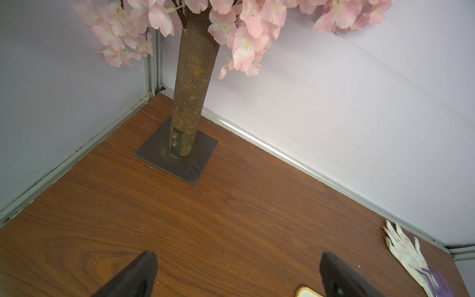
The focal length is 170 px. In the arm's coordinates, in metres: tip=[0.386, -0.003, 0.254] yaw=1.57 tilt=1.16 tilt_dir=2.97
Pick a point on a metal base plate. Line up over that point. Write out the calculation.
Metal base plate: at (177, 156)
Where the gripper would land: (186, 281)
Error right in the picture ≈ -0.062 m
Error up in the picture ≈ 0.223 m
Picture right, in the arm's axes = (cos(yaw), sin(yaw)) = (cos(1.57), sin(1.57)) = (0.001, 1.000)
Picture up, in the arm's axes = (-sin(yaw), cos(yaw)) = (-1.000, 0.001)
Move = error right · picture right + error up · picture up = -0.062 · (0.001, 1.000) + 0.223 · (-1.000, 0.001) = (-0.223, -0.062) m
Goal = tip + move = (0.386, -0.003) + (-0.223, -0.062) = (0.163, -0.065) m
Length of the move = √((-0.223)² + (-0.062)²) = 0.231 m
Lined up already (within 0.02 m)? 0.231 ≥ 0.02, so no
